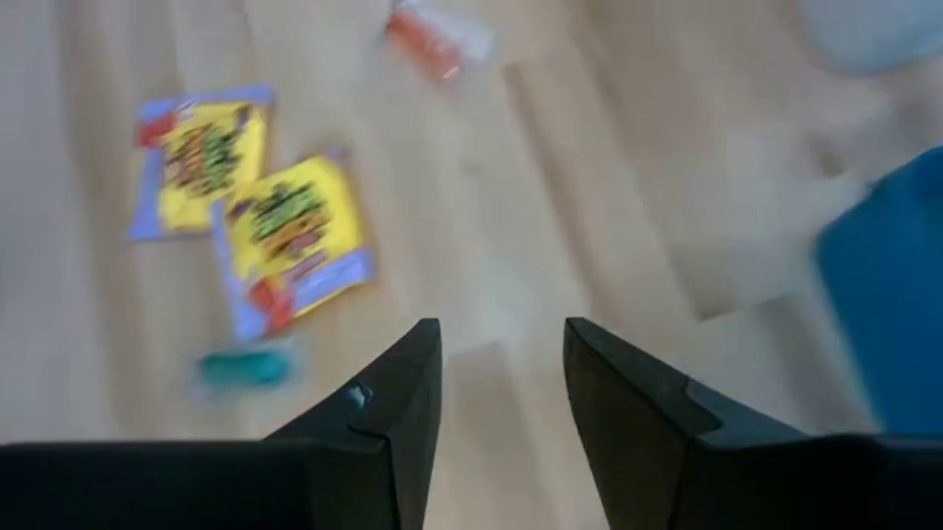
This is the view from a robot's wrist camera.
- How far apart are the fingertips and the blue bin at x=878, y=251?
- 145 millimeters
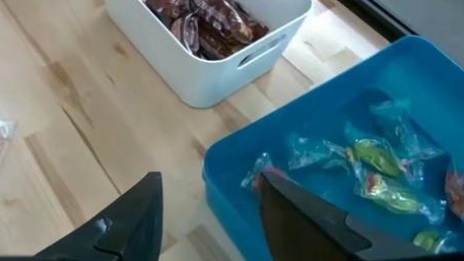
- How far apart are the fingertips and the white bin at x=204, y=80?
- 181 millimeters
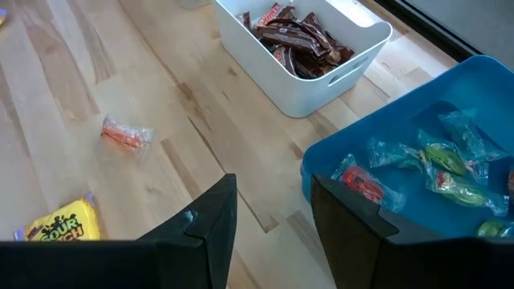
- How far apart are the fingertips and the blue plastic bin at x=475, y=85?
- 327 millimeters
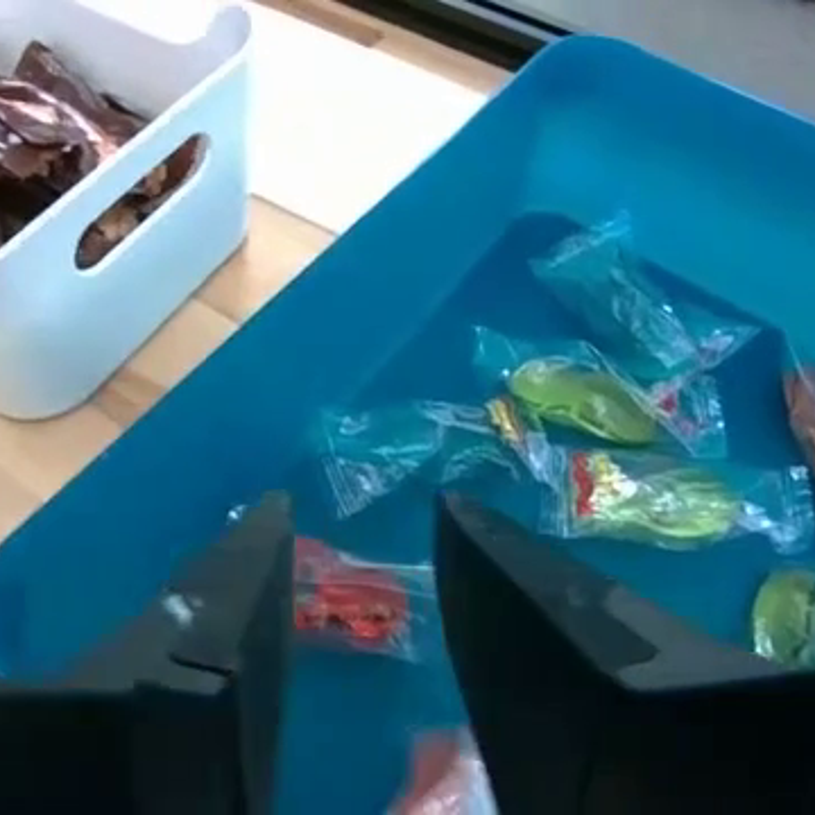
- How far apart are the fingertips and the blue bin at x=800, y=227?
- 208 millimeters
